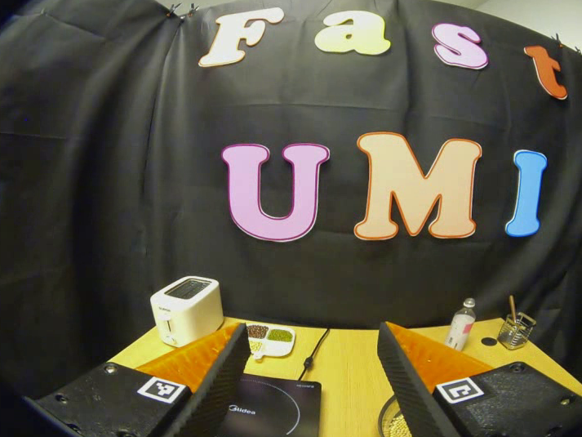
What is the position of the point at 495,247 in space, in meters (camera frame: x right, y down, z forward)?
(0.591, 0.104, 0.586)

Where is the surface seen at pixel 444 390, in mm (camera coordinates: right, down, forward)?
(52, 71, 60)

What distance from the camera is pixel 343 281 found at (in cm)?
69.2

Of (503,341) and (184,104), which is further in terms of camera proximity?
(184,104)

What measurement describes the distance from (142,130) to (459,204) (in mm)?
992

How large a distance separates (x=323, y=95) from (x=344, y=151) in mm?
183

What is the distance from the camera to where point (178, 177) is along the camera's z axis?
0.756 m

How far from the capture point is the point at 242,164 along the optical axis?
0.708m

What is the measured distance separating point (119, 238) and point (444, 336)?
3.471 ft

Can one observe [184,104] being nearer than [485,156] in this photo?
No

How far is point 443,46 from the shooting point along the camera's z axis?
50.7 centimetres

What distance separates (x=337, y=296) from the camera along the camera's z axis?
2.310 ft

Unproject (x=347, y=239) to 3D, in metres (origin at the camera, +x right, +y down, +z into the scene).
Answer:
(0.147, 0.064, 0.668)

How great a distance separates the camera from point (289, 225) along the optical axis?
2.305ft

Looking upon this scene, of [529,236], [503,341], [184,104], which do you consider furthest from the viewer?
[184,104]

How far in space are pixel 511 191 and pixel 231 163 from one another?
81.6cm

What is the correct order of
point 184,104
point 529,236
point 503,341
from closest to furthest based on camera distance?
point 503,341
point 529,236
point 184,104

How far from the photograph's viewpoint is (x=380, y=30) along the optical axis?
0.539m

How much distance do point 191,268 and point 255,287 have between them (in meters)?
0.220

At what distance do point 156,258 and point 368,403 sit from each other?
2.474 ft

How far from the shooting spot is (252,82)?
659mm

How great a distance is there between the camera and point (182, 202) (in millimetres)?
762

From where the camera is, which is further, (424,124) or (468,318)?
(424,124)
